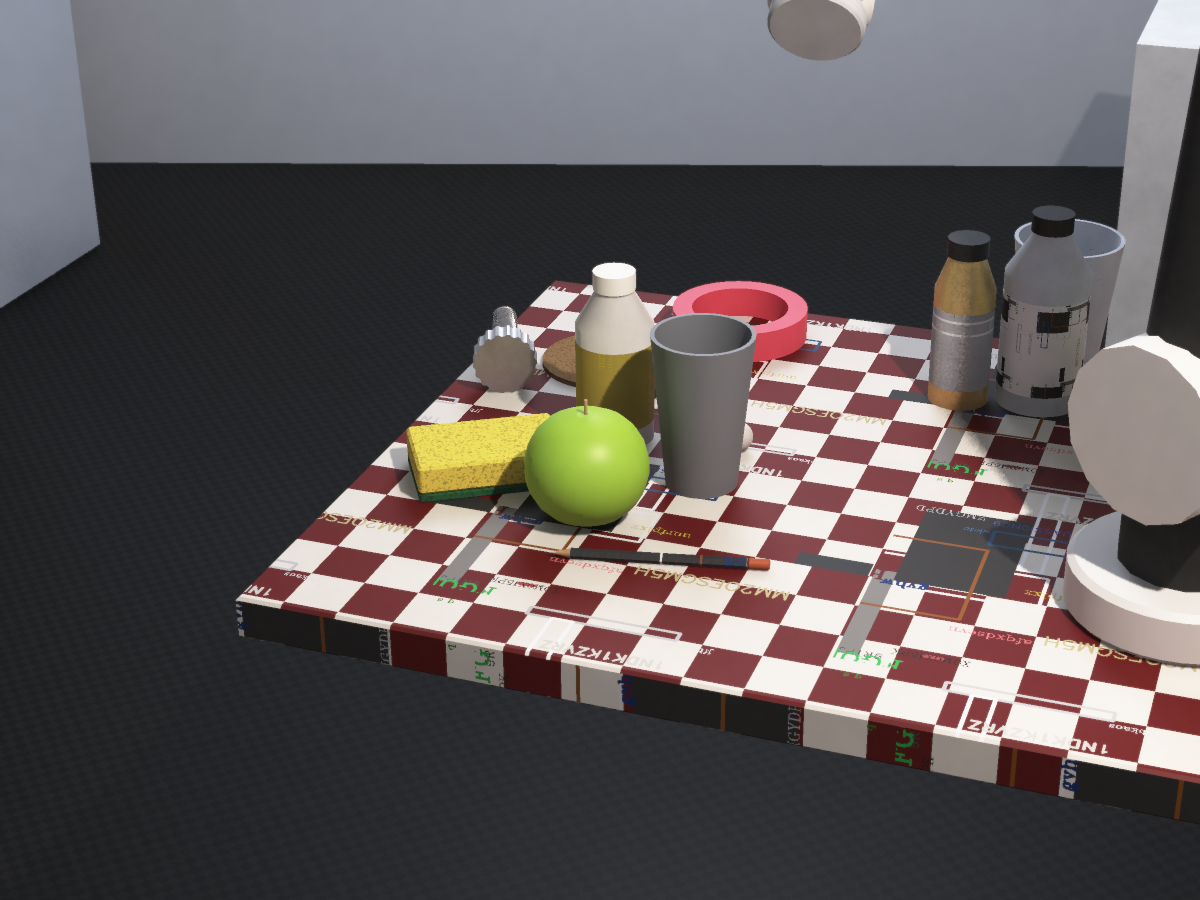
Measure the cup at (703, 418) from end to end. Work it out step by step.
True size ~ 12.6 cm
Opposite edges: (703, 313), (703, 498)
Size in pixels = 498 - 313 = 185 px
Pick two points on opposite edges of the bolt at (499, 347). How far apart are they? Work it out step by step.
True size ~ 4.8 cm
Opposite edges: (480, 336), (535, 369)
Size in pixels = sqrt((535 - 480)**2 + (369 - 336)**2) = 64 px
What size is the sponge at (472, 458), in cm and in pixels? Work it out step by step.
True size ~ 7.8 cm
Opposite edges: (409, 465), (524, 453)
Size in pixels = sqrt((524 - 409)**2 + (465 - 453)**2) = 116 px
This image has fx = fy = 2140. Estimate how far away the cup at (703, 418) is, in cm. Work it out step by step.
Distance from the camera = focal length * true size / size in pixels = 2140 * 12.6 / 185 = 145.8 cm
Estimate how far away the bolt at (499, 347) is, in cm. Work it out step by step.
Distance from the camera = focal length * true size / size in pixels = 2140 * 4.8 / 64 = 160.5 cm
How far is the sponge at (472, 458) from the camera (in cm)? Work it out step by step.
Distance from the camera = focal length * true size / size in pixels = 2140 * 7.8 / 116 = 143.9 cm
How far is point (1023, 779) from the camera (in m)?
1.20
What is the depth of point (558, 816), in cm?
226.3
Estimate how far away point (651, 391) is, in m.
1.51
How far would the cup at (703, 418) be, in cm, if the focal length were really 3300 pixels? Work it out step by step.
Distance from the camera = focal length * true size / size in pixels = 3300 * 12.6 / 185 = 224.8 cm
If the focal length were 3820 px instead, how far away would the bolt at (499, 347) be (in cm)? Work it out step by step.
Distance from the camera = focal length * true size / size in pixels = 3820 * 4.8 / 64 = 286.5 cm
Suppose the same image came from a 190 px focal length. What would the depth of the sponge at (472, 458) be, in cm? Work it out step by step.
Distance from the camera = focal length * true size / size in pixels = 190 * 7.8 / 116 = 12.8 cm
